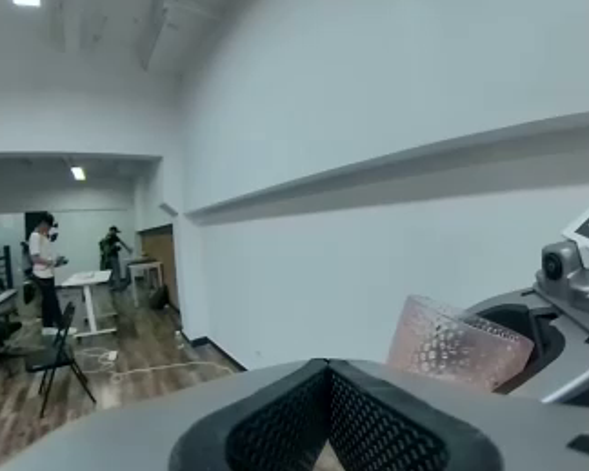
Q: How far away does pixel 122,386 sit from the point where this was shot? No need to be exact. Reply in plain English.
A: It's 217 cm away.
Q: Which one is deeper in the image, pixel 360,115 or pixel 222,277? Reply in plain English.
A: pixel 222,277
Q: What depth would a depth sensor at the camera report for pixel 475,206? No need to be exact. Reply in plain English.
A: Close to 77 cm.
